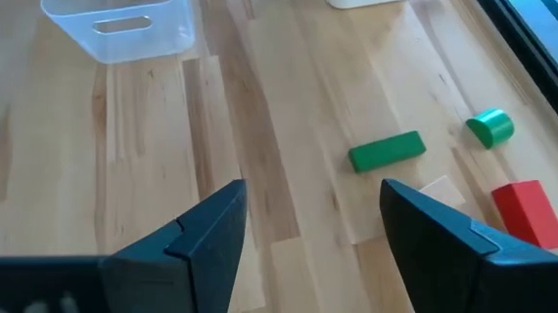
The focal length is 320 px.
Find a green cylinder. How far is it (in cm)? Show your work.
Pixel: (490, 125)
Endpoints: (483, 112), (499, 143)
Size in pixels = √((499 − 483)² + (143 − 112)²) = 35 px
Physical size ≈ 3.7 cm
Depth = focal length × physical size / size in pixels = 320 × 3.7 / 35 = 33.8 cm
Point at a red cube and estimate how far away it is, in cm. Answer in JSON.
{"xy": [528, 214], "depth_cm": 28.2}
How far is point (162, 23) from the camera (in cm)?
33.9
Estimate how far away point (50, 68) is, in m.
0.374
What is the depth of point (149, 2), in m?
0.423
